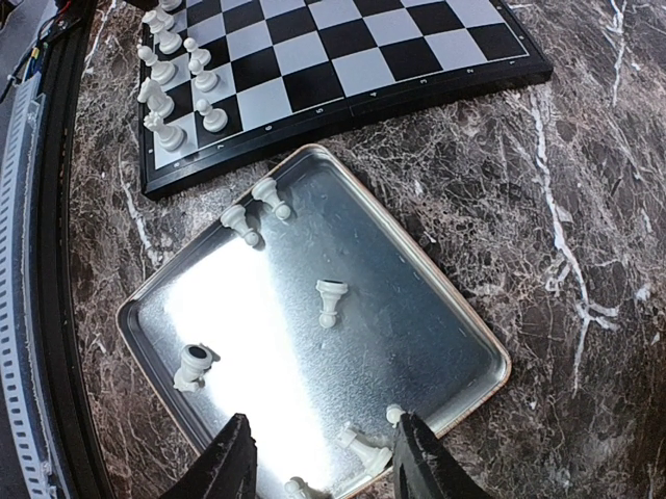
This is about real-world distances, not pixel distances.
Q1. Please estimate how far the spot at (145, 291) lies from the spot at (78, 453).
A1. 0.15 m

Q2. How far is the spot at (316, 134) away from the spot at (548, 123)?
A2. 0.15 m

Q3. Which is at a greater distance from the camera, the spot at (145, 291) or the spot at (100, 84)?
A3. the spot at (100, 84)

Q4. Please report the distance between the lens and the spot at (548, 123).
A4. 0.19 m

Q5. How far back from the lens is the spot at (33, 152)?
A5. 0.27 m

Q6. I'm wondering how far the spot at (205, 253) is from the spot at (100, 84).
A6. 0.22 m

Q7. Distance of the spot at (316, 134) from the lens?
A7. 0.20 m

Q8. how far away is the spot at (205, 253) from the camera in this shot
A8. 0.21 m

